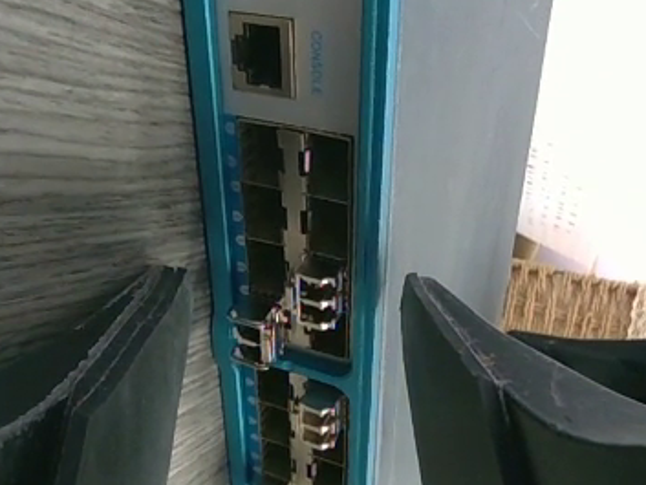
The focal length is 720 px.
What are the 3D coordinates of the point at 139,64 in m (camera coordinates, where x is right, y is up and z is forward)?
(-0.034, 0.033, 0.129)

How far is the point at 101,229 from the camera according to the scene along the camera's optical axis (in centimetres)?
13.0

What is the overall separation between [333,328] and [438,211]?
0.05m

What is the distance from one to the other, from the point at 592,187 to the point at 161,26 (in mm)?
732

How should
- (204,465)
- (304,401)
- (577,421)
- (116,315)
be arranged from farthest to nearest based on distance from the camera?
1. (204,465)
2. (304,401)
3. (116,315)
4. (577,421)

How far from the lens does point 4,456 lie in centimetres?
6.1

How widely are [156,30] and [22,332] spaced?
0.193ft

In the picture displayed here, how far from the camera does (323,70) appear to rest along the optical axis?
0.13 meters

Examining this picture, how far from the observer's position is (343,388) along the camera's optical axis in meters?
0.17

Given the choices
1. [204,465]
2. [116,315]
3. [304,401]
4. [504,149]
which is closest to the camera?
[116,315]

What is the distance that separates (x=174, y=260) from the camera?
15.7 centimetres

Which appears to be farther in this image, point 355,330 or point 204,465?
point 204,465

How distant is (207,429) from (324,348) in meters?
0.04

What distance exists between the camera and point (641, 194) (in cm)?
92.6

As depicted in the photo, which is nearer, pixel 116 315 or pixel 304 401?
pixel 116 315

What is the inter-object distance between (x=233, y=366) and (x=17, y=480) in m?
0.12

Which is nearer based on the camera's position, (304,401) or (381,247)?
(381,247)

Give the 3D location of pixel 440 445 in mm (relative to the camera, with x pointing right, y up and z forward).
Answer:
(18, -31, 114)

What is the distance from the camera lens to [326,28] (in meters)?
0.13

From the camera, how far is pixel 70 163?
0.12 m

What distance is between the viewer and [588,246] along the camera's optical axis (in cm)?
75.4

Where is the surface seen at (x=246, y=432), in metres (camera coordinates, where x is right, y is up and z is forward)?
(-0.021, -0.052, 0.202)

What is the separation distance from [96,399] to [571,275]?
23.57 inches
